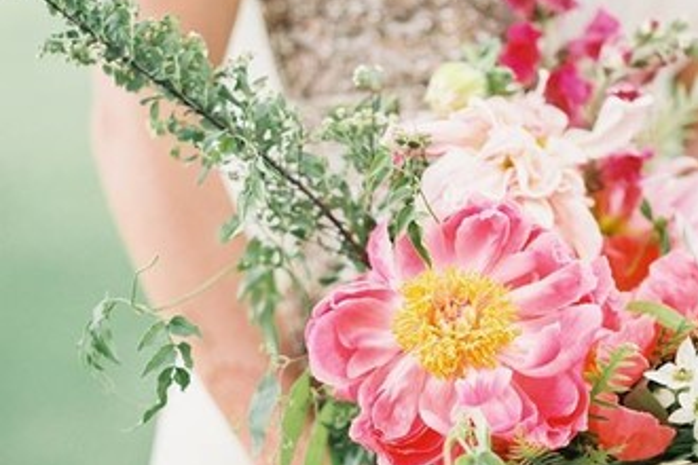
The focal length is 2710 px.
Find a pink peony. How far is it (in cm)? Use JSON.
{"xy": [464, 337], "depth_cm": 130.9}
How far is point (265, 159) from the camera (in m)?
1.346
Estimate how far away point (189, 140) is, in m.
1.349
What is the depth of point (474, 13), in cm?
171.5
